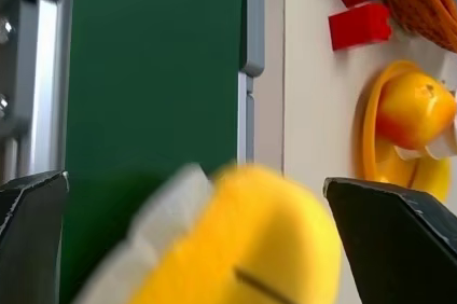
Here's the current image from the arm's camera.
The width across the toy at 361,25 works out to 3 centimetres.
The distance between the lens and the toy at 361,25 is 34 centimetres.
